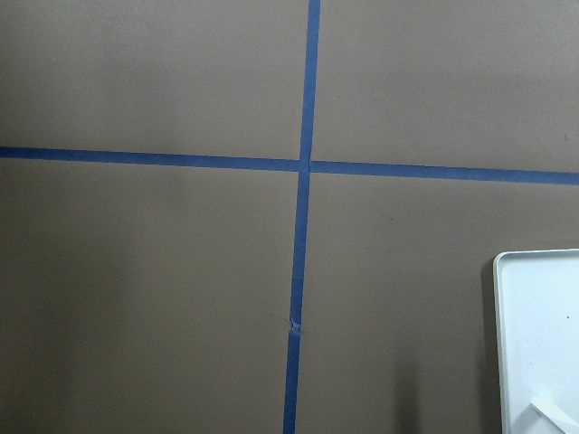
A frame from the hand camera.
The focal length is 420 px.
> Estimate depth: point column 503, row 412.
I'd say 12.7 inches.
> Give me the depth of point column 407, row 108.
Looks like 13.4 inches.
> Checking: how far is point column 492, row 344 from my camera right now?
Roughly 12.9 inches.
> Tell me how far into the scene point column 423, row 312 sits, measured from the camera.
Its depth is about 13.2 inches.
> Find the real distance, not the image one, between point column 407, row 108 and point column 465, row 302.
My estimate is 6.4 inches.
